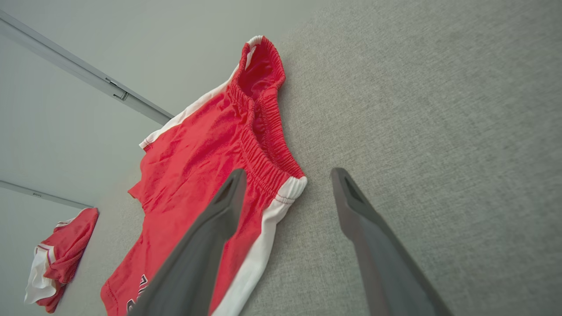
Measure how much further back the spot at pixel (81, 179) is relative to the spot at pixel (216, 44). (in millimeters)
=> 408mm behind.
Is the separation between the spot at pixel (331, 289) and the camera under 55mm?
=> No.
Is the spot at pixel (65, 49) nearer to the point the photo was taken from than the spot at pixel (281, 288)?
=> No.
What's the depth to the spot at pixel (472, 74) (millimeters)?
=> 123mm, roughly.
What's the distance from my viewpoint to the spot at pixel (150, 199) (millimeters)?
=> Roughly 269mm from the viewpoint.
